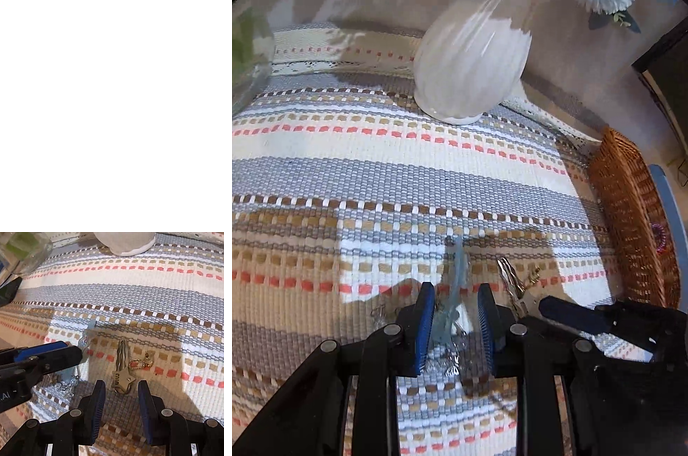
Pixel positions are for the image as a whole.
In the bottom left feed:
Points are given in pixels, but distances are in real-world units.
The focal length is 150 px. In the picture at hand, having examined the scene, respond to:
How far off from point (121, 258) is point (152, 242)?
52mm

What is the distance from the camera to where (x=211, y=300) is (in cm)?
12.9

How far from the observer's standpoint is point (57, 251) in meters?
0.283

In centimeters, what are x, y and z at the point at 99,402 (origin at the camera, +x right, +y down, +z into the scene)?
(-0.9, 4.1, 9.9)

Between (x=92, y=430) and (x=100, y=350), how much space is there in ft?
0.321

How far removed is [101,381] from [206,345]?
0.101m

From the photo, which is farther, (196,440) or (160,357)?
(160,357)

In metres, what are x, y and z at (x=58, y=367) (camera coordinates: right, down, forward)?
(-0.046, 0.020, 0.120)

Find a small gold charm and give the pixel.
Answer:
[123,371]

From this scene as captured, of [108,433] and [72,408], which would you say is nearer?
[108,433]

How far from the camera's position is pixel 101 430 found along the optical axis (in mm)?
132

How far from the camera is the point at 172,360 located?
12.9 centimetres

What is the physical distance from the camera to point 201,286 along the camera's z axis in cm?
13.7

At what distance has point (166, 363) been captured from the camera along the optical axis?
0.130 m

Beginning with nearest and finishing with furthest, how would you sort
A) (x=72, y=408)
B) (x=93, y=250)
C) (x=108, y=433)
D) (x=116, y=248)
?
(x=108, y=433)
(x=72, y=408)
(x=116, y=248)
(x=93, y=250)

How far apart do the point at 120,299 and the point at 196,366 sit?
0.366 ft

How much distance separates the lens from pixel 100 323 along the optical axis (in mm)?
171

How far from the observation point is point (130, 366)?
0.141 meters

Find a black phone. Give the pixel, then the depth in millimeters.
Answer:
[5, 294], 315 millimeters

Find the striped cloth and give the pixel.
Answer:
[174, 296]

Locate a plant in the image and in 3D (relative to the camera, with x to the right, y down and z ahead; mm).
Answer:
(22, 246), at (-211, -224, 242)
